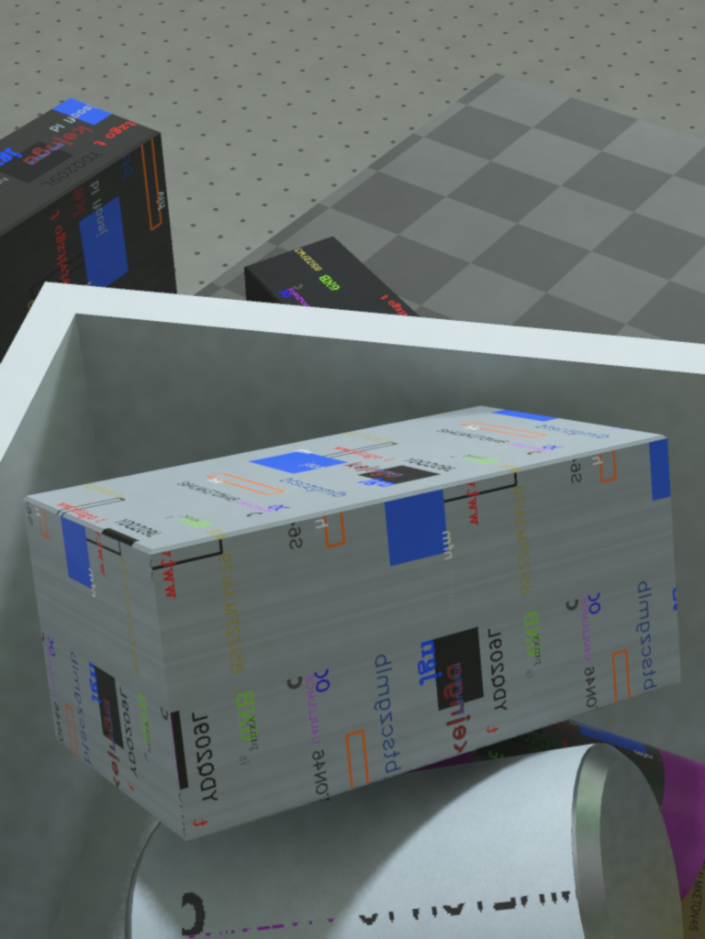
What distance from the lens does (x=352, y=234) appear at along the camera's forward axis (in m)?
0.78

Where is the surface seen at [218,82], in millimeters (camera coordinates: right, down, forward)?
(-196, -565, 2325)

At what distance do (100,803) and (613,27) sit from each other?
212.9 centimetres

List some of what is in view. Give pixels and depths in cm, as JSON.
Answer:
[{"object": "box", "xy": [351, 606], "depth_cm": 33.6}]

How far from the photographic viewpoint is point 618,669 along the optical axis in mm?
376

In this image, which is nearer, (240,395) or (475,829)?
(475,829)

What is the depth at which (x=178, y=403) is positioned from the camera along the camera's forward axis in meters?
0.47

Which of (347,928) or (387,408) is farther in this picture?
(387,408)

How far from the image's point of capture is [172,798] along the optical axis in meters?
0.33

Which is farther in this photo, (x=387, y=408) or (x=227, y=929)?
(x=387, y=408)

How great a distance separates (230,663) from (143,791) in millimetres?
39

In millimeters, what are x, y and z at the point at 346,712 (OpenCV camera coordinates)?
(-1, 52, 339)

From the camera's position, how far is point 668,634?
15.06 inches

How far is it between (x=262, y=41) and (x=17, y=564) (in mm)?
2107

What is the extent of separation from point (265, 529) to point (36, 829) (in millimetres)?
185

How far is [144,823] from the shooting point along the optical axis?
52.1cm

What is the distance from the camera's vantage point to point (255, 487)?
0.36m

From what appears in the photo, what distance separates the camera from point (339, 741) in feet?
1.11
